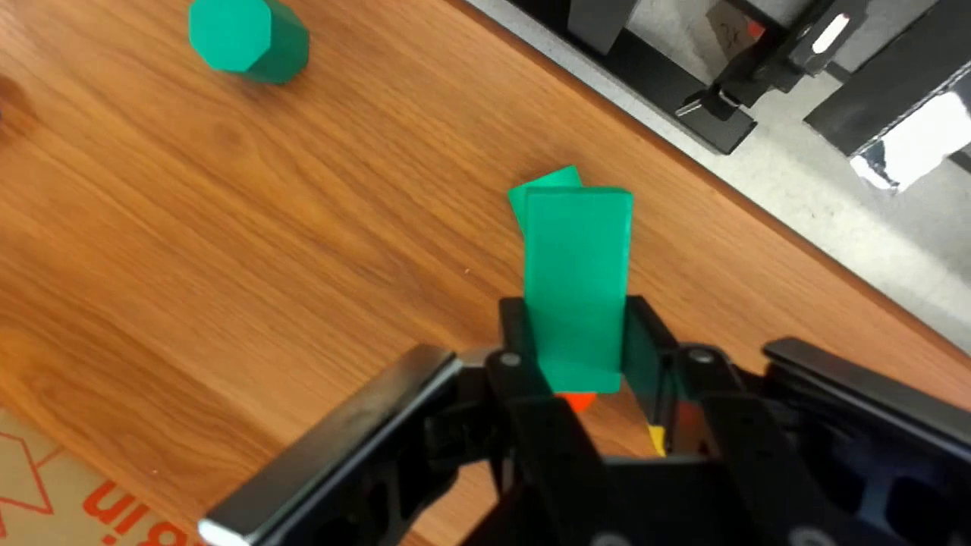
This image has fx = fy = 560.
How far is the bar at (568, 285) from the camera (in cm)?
16.2
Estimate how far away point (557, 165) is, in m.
0.288
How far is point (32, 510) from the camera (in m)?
0.332
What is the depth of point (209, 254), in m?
0.321
